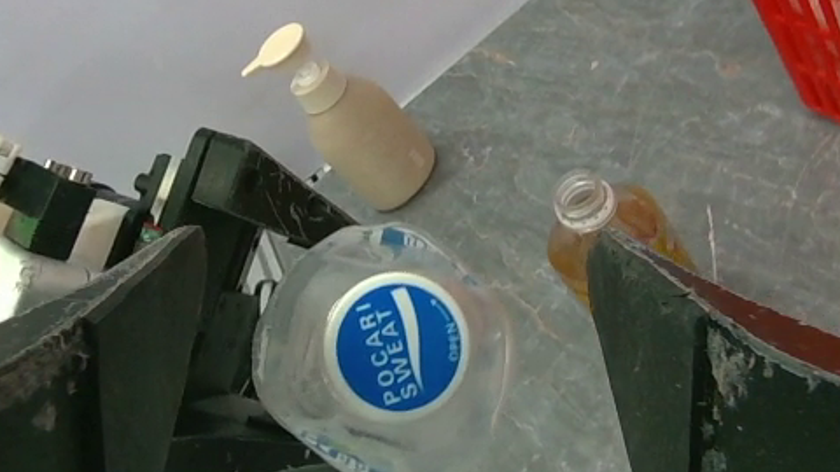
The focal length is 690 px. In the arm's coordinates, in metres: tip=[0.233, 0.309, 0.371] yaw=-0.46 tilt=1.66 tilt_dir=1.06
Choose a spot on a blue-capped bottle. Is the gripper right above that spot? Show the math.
Blue-capped bottle: pixel (382, 348)
Where the gripper would land: (481, 333)
Error right in the image ≈ -0.007 m
Error up in the image ≈ -0.020 m
Image right, in the arm's axes = (cos(yaw), sin(yaw)) = (cos(-0.46), sin(-0.46)) = (0.896, -0.444)
Image up, in the arm's axes = (-sin(yaw), cos(yaw)) = (0.444, 0.896)
Move = error right × image right + error up × image up = -0.007 × (0.896, -0.444) + (-0.020) × (0.444, 0.896) = (-0.015, -0.015) m
Target = tip + move = (0.233, 0.309) + (-0.015, -0.015) = (0.218, 0.294) m
Distance to move = √((-0.015)² + (-0.015)²) = 0.021 m
Lined up (within 0.02 m)? 0.021 ≥ 0.02, so no
